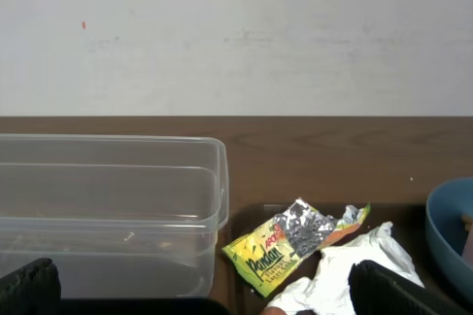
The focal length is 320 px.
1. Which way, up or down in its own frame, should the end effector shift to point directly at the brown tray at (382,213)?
down
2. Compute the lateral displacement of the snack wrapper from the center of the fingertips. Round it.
right: 6cm
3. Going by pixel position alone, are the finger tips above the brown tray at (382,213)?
no
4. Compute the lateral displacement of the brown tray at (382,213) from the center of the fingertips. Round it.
right: 21cm
